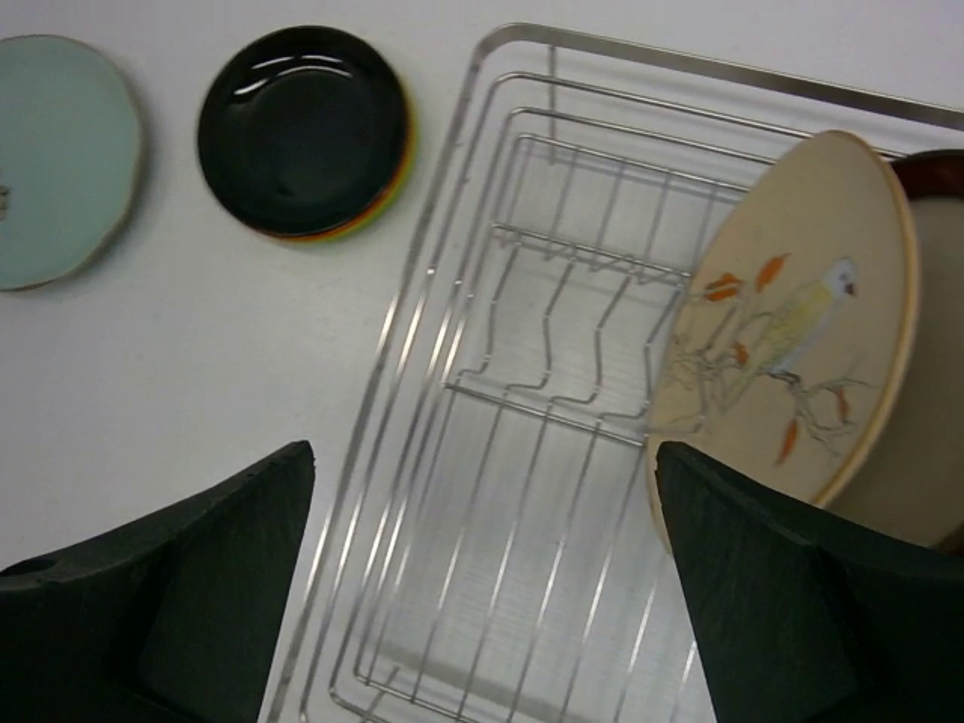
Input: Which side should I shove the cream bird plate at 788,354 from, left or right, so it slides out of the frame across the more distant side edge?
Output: Right.
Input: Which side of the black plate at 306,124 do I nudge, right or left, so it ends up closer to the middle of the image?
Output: Left.
